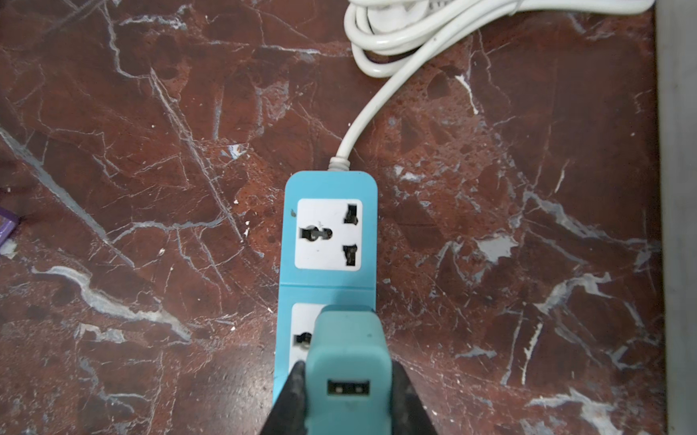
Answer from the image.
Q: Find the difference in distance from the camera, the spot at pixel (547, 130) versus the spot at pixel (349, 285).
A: Roughly 0.033 metres
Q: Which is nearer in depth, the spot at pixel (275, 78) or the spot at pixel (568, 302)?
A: The spot at pixel (568, 302)
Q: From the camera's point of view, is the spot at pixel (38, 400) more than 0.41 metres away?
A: No
